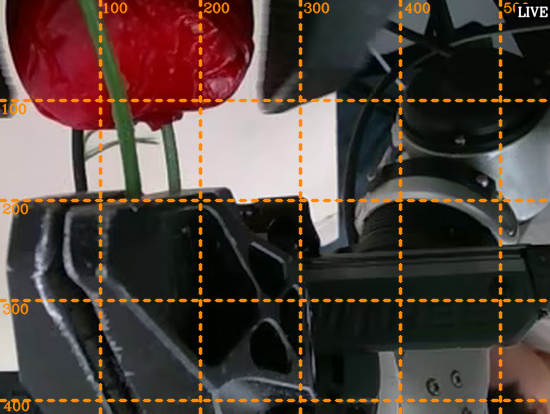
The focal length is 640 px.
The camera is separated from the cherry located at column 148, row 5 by 0.077 meters.
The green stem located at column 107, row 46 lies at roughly 0.076 meters from the camera.
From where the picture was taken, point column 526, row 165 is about 0.288 meters away.
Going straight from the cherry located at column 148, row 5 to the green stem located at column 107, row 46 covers 0.007 meters.
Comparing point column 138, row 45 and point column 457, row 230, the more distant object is point column 457, row 230.
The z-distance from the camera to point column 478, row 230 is 0.265 meters.
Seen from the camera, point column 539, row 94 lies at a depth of 0.285 meters.
